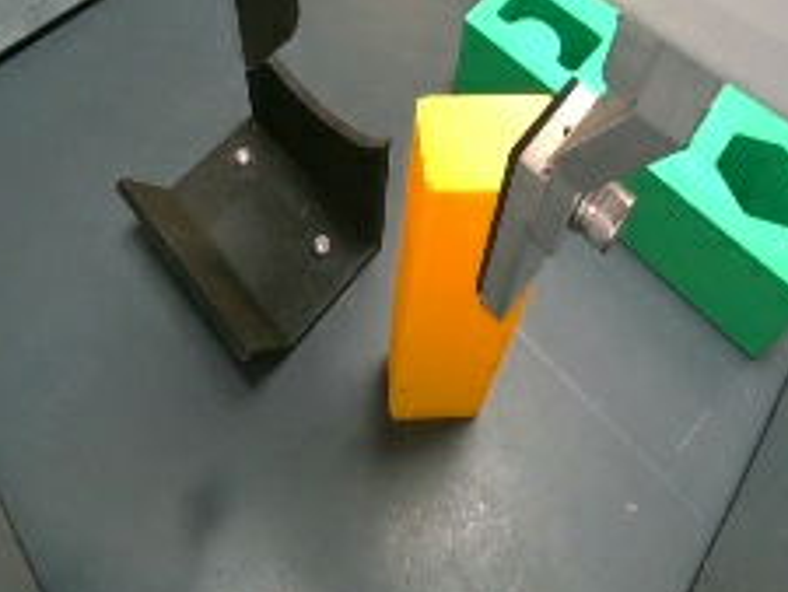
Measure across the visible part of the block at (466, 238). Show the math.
Actual span: about 14.4 cm
Edges: (448, 413), (482, 96)
Span in pixels = sqrt((482 - 448)^2 + (413 - 96)^2) = 319 px
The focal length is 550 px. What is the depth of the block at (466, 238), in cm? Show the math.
Distance from the camera = focal length * actual span / span in pixels = 550 * 14.4 / 319 = 24.8 cm
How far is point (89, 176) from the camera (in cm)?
37.0
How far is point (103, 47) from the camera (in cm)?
42.5
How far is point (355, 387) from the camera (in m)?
0.307
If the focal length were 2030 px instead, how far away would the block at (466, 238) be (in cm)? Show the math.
Distance from the camera = focal length * actual span / span in pixels = 2030 * 14.4 / 319 = 91.6 cm
